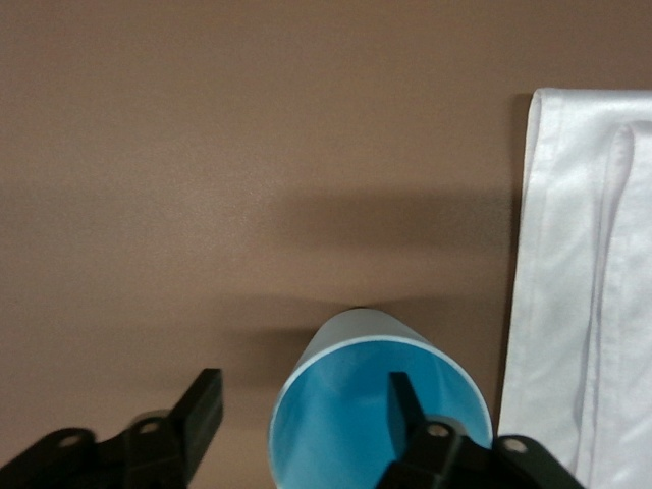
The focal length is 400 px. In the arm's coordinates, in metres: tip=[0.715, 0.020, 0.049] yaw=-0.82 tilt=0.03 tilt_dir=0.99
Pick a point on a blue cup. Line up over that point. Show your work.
Blue cup: at (329, 428)
Going straight down, the gripper lands at: (311, 358)
Offset right in the image ≈ 0.009 m
Offset up in the image ≈ -0.027 m
Image right, in the arm's axes = (cos(yaw), sin(yaw)) = (cos(-0.82), sin(-0.82)) = (0.682, -0.731)
Image up, in the arm's axes = (-sin(yaw), cos(yaw)) = (0.731, 0.682)
Move = offset right × image right + offset up × image up = 0.009 × (0.682, -0.731) + (-0.027) × (0.731, 0.682) = (-0.014, -0.025) m
New position = tip + move = (0.715, 0.020) + (-0.014, -0.025) = (0.701, -0.005) m
Length of the move = √((-0.014)² + (-0.025)²) = 0.029 m
Lined up already (within 0.02 m)? 0.029 ≥ 0.02, so no
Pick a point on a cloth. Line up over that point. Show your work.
Cloth: at (578, 374)
Going straight down, the gripper lands at: (311, 358)
Offset right in the image ≈ 0.145 m
Offset up in the image ≈ -0.012 m
Image right, in the arm's axes = (cos(yaw), sin(yaw)) = (cos(-0.82), sin(-0.82)) = (0.682, -0.731)
Image up, in the arm's axes = (-sin(yaw), cos(yaw)) = (0.731, 0.682)
Move = offset right × image right + offset up × image up = 0.145 × (0.682, -0.731) + (-0.012) × (0.731, 0.682) = (0.090, -0.114) m
New position = tip + move = (0.715, 0.020) + (0.090, -0.114) = (0.805, -0.094) m
Length of the move = √(0.090² + (-0.114)²) = 0.145 m
Lined up already (within 0.02 m)? 0.145 ≥ 0.02, so no
